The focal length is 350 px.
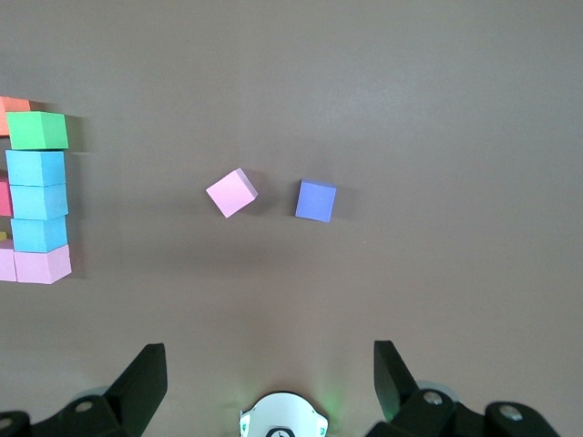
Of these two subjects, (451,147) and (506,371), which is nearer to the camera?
(451,147)

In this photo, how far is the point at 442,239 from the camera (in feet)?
2.178

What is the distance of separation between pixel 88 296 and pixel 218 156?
39.9 cm

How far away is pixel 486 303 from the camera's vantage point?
688 millimetres

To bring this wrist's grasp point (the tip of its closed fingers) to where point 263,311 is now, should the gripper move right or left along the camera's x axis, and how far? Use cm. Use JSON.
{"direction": "left", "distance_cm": 4.9}

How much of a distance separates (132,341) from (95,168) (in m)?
0.363

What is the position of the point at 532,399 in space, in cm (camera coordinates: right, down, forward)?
(50.0, 37.6, 73.1)

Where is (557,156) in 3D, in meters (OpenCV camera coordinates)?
(0.471, -0.114, 0.622)

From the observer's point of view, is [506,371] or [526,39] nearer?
[526,39]

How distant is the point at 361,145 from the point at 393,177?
0.271 feet

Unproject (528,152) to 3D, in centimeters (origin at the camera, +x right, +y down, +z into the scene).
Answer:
(41.9, -12.0, 62.3)

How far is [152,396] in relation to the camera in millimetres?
136

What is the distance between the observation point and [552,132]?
2.013 feet

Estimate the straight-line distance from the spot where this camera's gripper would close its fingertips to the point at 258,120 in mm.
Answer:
524

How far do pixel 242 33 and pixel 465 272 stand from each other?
598 millimetres

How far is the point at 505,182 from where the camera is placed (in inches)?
25.03

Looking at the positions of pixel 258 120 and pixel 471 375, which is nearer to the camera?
pixel 258 120

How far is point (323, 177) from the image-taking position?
25.47 inches

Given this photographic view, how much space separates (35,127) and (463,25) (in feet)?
2.421

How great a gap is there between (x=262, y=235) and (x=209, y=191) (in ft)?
0.454

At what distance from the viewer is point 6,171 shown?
666 mm

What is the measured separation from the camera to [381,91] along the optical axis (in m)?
0.610

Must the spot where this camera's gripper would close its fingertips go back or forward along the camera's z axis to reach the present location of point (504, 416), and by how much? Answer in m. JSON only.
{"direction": "back", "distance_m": 0.070}

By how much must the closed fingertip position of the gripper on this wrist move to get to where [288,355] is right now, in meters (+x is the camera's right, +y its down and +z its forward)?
(0.000, 0.222, 0.565)

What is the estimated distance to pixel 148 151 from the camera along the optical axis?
647mm
